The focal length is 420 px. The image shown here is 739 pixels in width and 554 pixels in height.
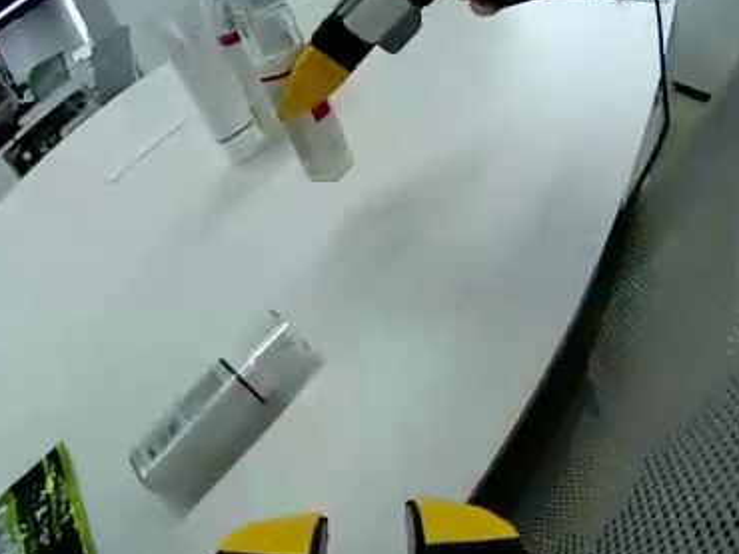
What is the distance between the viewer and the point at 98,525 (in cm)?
19.1

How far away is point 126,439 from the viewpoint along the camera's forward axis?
0.753 feet

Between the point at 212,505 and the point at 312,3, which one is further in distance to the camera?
the point at 312,3

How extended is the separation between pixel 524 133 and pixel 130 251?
0.382 meters

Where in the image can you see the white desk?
[120,291]

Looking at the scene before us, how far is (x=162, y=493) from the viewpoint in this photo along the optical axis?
18.6 centimetres

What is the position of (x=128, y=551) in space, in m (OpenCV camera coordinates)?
(-0.142, 0.156, 0.178)

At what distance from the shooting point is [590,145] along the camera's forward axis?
0.310 meters

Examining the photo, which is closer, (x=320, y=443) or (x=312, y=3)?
(x=320, y=443)

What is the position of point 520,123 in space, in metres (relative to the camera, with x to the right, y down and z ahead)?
(0.136, -0.142, 0.349)

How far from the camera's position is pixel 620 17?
0.542 m

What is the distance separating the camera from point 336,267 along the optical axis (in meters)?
0.282

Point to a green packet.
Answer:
(36,521)

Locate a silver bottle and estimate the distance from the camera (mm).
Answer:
(220, 409), 202 mm

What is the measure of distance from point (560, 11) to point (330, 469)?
0.775 meters

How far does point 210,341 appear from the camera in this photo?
0.266 meters

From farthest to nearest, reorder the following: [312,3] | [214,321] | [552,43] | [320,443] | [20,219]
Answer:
[312,3] > [20,219] > [552,43] > [214,321] > [320,443]

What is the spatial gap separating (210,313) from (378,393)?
0.140 m

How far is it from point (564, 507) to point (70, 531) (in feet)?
0.964

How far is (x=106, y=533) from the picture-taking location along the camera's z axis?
0.187 m
